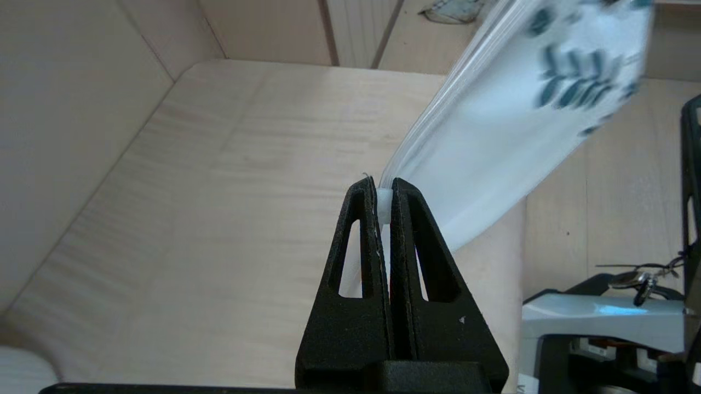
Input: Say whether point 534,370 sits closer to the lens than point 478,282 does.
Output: no
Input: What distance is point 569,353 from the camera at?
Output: Point 569,353 sits about 25.7 inches away.
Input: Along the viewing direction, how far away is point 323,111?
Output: Maybe 12.9 inches.
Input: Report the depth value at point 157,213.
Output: 11.6 inches or so.
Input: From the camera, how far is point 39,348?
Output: Close to 9.6 inches.
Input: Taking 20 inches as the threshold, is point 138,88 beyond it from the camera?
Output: no
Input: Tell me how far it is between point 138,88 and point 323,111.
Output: Roughly 7.1 inches in a straight line.
